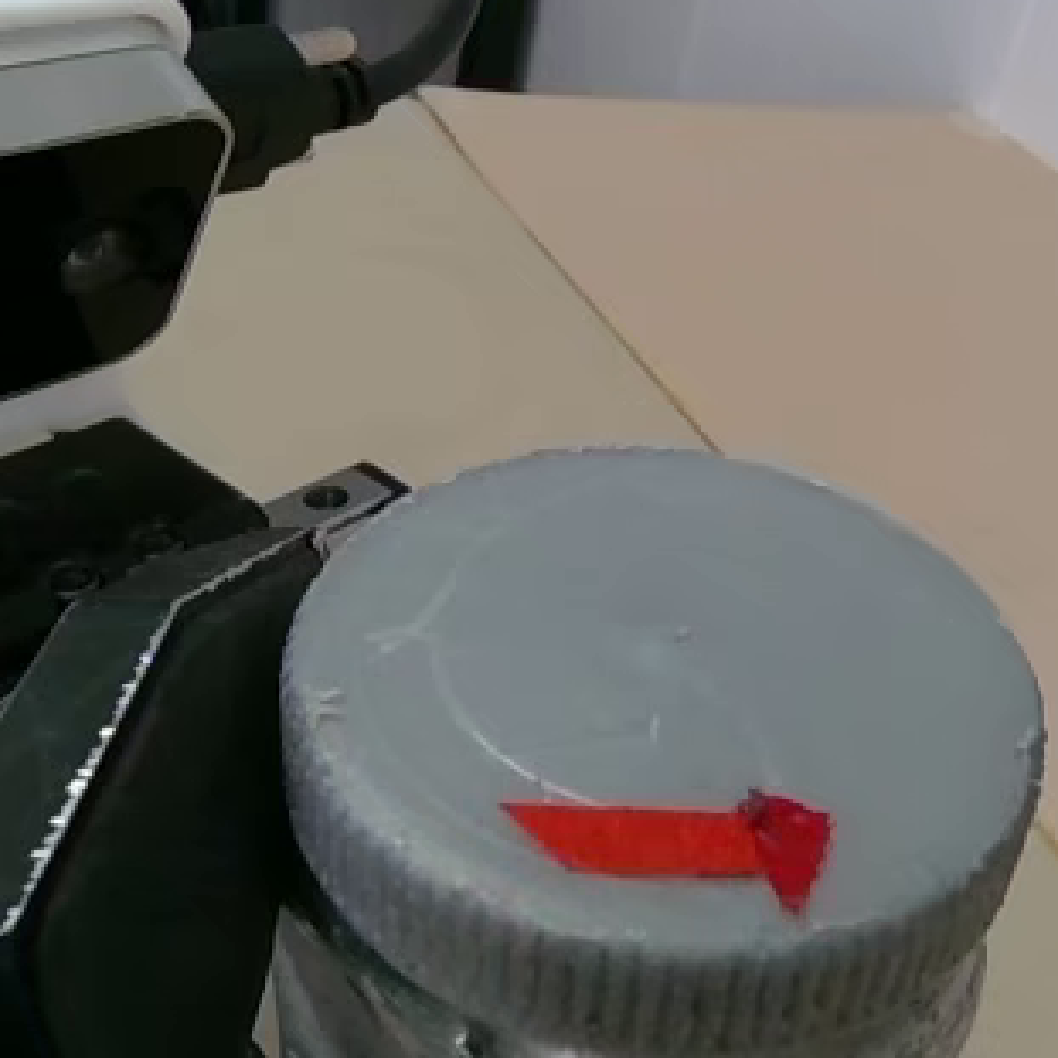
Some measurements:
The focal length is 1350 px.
Give me the width of the grey lid, please. Report lengths in centimeters. Roughly is fine. Number only.
4
Camera distance of the grey lid (centimeters)? Roughly is fine. Number only.
8
